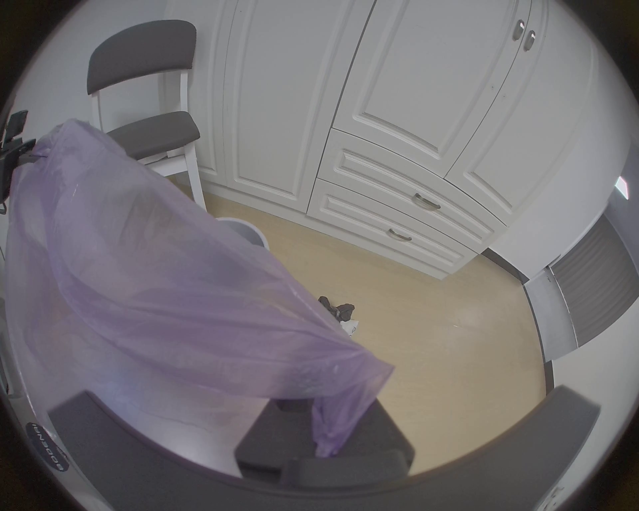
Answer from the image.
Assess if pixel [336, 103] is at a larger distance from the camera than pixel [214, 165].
No.

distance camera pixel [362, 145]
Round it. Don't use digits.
Forty-seven centimetres.

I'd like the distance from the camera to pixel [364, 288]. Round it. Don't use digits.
Sixty-eight centimetres.

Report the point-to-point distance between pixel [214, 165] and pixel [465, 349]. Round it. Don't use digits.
One hundred forty-three centimetres.

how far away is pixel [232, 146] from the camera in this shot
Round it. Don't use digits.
Fifty-six centimetres.

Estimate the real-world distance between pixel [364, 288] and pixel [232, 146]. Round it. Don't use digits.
Seventy-seven centimetres.

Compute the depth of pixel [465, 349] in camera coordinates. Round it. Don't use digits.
Sixty-one centimetres.

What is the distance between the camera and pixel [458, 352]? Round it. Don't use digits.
Fifty-nine centimetres.

